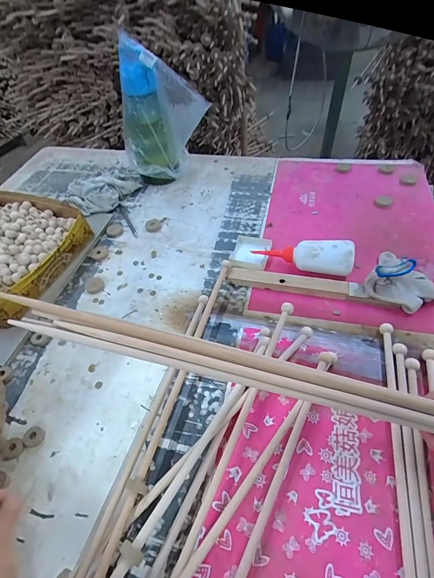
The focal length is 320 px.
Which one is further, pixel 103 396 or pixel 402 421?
pixel 103 396

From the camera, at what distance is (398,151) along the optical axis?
4.618 feet

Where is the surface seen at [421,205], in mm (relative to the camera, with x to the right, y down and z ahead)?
(438, -178, 675)

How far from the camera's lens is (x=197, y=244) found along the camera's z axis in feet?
2.185

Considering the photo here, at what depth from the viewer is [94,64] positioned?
45.33 inches

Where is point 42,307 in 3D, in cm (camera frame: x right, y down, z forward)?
(-19.7, 2.0, 35.7)

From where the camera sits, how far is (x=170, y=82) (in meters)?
0.649

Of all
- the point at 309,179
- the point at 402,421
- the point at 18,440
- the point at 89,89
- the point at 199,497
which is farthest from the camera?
the point at 89,89

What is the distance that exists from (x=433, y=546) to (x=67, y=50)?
160.4 centimetres

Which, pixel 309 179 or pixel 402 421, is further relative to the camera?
pixel 309 179

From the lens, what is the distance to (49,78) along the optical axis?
4.112ft

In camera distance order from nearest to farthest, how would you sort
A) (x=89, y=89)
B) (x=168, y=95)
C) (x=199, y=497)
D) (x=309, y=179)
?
(x=199, y=497) < (x=168, y=95) < (x=309, y=179) < (x=89, y=89)

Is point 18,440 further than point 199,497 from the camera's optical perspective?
Yes

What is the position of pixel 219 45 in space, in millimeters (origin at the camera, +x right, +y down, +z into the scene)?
(9, -871, 1127)

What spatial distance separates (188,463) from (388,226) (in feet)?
1.916

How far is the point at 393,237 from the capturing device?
63.5 centimetres

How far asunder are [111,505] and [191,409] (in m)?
0.143

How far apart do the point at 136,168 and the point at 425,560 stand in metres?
0.839

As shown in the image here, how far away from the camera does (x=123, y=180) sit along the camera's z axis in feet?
2.578

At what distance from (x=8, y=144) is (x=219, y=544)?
8.754 ft

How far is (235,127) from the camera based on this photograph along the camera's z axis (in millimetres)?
1325

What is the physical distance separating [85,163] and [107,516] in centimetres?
87.5

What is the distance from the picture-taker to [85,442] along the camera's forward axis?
1.396 feet
